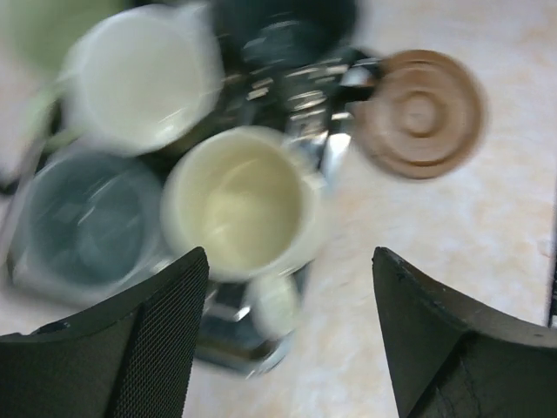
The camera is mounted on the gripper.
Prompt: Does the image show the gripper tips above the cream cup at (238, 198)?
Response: No.

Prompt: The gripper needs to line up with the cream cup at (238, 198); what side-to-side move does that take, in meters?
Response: 0.044 m left, more or less.

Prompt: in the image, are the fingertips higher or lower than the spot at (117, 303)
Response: The fingertips are higher in the image.

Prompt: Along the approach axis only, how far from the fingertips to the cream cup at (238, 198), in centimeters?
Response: Roughly 13.1 cm ahead of the tips.

